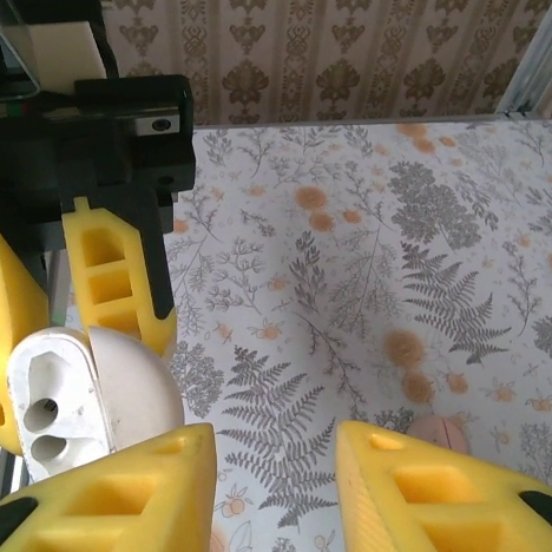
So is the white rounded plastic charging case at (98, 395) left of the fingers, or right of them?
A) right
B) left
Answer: B
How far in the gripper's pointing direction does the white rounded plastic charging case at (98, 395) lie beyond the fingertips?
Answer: 16mm
